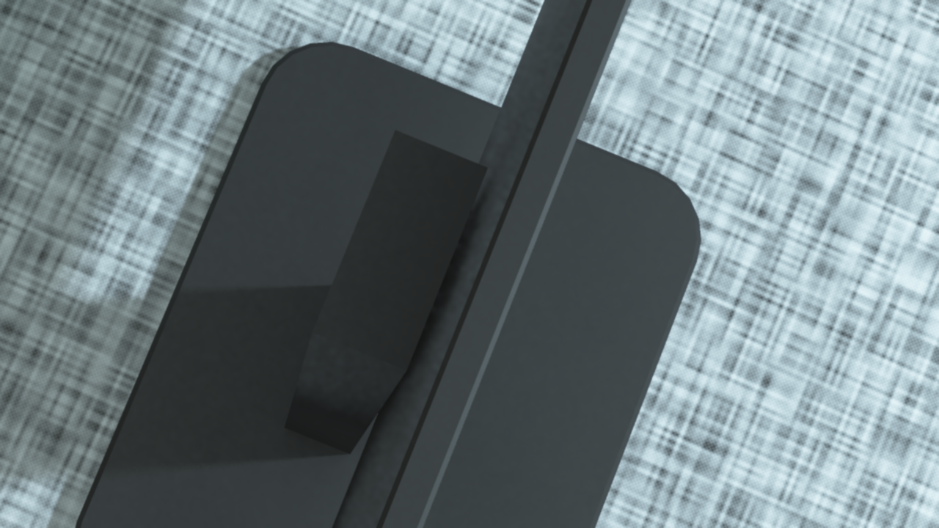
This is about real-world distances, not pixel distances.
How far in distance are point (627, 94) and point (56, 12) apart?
210mm

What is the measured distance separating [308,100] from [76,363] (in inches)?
4.92

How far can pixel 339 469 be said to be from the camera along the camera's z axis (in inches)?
34.51

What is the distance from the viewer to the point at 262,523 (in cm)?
87.1

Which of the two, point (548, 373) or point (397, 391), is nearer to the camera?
point (397, 391)

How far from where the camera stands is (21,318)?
2.899 feet

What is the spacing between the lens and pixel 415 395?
1.738 feet

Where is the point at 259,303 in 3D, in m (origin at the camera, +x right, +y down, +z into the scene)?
(-0.074, 0.014, 0.883)

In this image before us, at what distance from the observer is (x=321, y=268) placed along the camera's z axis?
0.89 m

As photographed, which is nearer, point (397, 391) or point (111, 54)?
point (397, 391)

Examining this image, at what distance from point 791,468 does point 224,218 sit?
224mm

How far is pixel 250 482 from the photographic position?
2.864 feet

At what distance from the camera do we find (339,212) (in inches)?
35.06

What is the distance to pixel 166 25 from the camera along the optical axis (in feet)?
2.97

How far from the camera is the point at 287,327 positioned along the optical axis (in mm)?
882

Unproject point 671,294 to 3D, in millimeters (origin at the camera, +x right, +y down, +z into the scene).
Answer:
(73, 11, 898)

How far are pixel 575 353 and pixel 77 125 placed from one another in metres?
0.20

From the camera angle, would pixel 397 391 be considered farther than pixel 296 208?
No

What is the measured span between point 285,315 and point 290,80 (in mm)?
85

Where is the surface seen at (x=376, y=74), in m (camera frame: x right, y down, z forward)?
(-0.034, -0.068, 0.899)

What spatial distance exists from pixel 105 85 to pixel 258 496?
15.9cm
